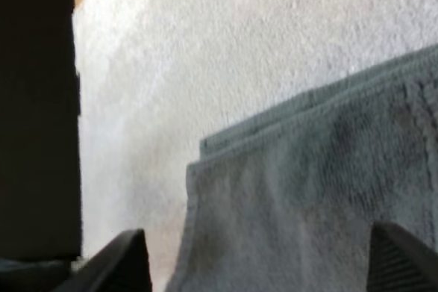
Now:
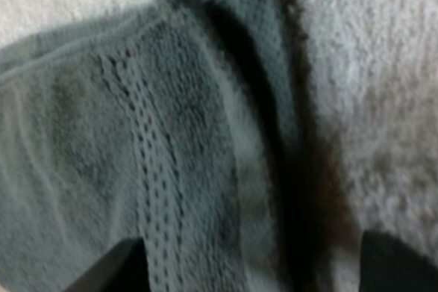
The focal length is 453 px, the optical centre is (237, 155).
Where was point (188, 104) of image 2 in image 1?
out of view
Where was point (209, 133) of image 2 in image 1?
out of view
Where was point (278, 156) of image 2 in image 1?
out of view
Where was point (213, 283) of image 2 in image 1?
out of view
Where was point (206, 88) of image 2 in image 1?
out of view
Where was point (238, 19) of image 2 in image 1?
out of view
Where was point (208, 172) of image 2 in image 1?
out of view
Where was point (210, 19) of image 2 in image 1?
out of view
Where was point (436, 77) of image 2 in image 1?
out of view
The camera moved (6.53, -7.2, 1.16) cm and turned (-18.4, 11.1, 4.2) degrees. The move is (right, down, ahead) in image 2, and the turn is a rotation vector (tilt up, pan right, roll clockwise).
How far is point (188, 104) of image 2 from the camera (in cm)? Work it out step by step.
Same point in image 1: out of view, so can't triangulate
Depth ≈ 14.3 cm
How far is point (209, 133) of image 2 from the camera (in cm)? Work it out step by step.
Same point in image 1: out of view, so can't triangulate
Depth ≈ 14.2 cm
